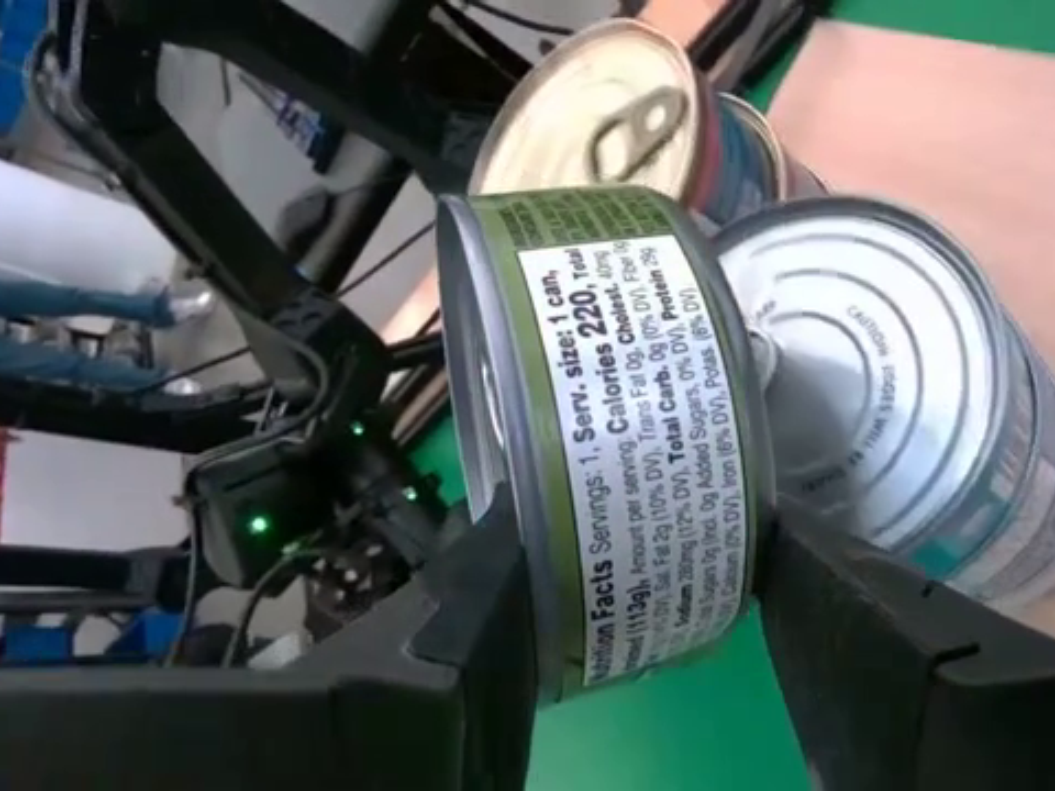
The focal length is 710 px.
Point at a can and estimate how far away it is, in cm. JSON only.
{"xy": [601, 359], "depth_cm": 9.0}
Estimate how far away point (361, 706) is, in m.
0.04
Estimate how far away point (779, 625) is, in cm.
9.5
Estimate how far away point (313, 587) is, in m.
0.41
